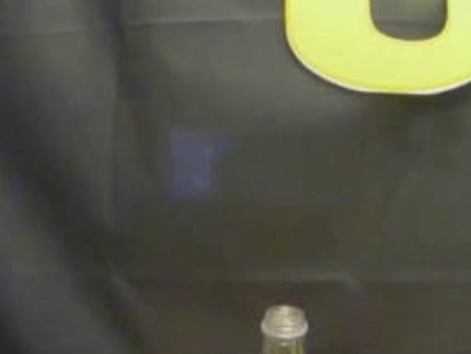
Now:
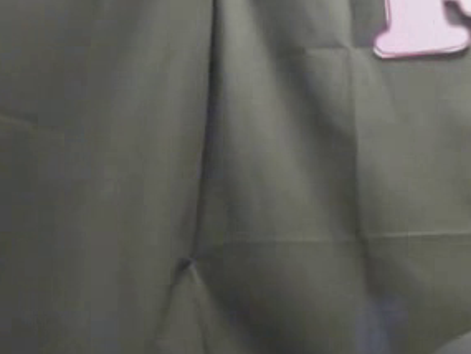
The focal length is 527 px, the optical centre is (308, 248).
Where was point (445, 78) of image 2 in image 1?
out of view
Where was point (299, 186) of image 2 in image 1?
out of view
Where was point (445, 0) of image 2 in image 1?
out of view
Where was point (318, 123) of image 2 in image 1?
out of view
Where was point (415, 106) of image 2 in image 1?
out of view
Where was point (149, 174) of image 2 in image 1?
out of view
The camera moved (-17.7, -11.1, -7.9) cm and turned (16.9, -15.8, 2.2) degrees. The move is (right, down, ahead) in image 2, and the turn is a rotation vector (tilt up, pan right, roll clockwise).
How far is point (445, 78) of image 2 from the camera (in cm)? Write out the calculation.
Same point in image 1: out of view, so can't triangulate
Depth by eye ≈ 90.8 cm
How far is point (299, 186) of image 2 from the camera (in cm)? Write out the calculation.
Same point in image 1: out of view, so can't triangulate
Depth by eye ≈ 94.3 cm
